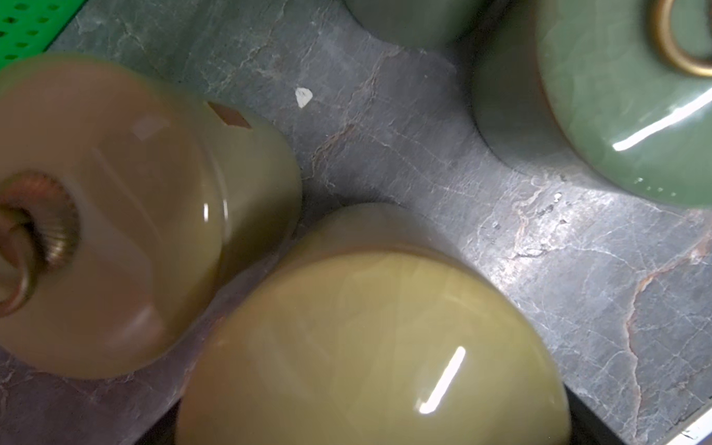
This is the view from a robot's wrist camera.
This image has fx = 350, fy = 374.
| point-to-point distance point column 625, row 198–point column 686, row 353 (cm) | 7.6 |
| distance point column 80, row 331 to point column 537, row 350 (cm) | 10.6 |
| distance camera to point column 686, row 353 (cm) | 16.3 |
